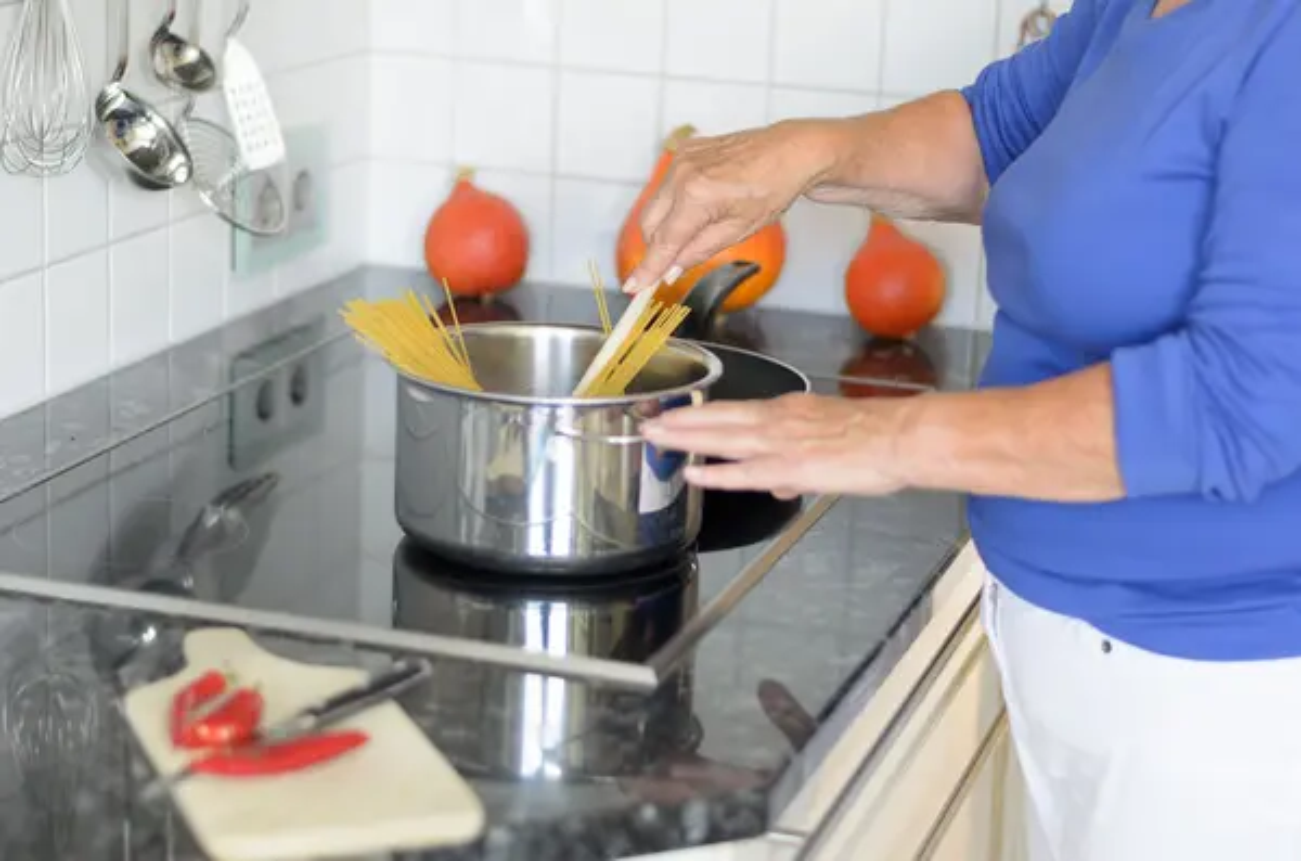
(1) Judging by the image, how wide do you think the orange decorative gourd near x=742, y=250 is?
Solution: 13 centimeters
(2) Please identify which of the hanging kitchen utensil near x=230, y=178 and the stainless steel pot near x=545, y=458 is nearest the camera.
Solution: the stainless steel pot
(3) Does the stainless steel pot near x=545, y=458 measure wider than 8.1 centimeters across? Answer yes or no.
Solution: yes
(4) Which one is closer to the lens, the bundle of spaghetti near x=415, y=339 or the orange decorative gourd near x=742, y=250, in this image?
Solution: the bundle of spaghetti
